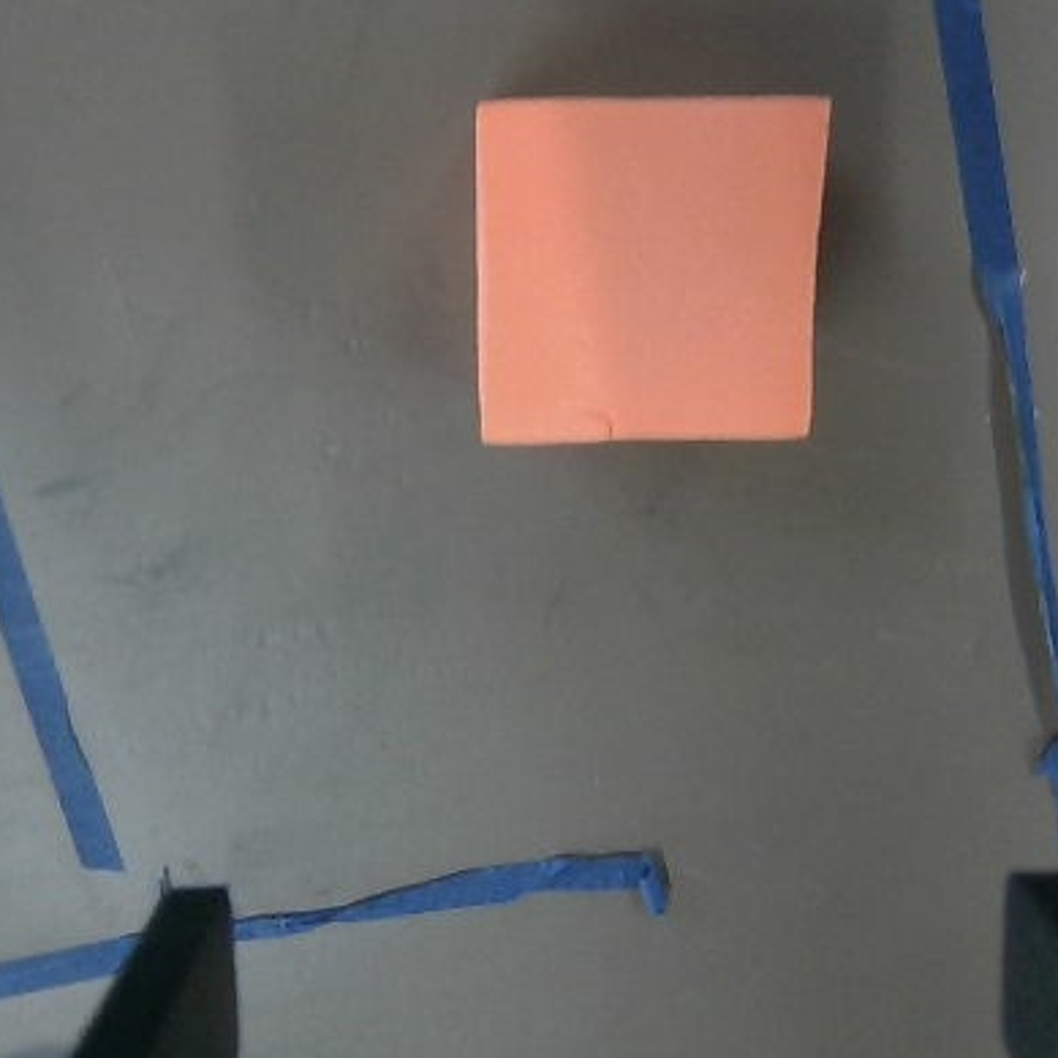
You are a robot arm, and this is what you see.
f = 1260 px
Query: The orange block at pixel (648, 229) — how wide is it in reality? [millimetres] Leave out the unit.
Result: 59
Query: How much distance separates the camera from the orange block at pixel (648, 229)? [millimetres] Leave out the unit.
Result: 222
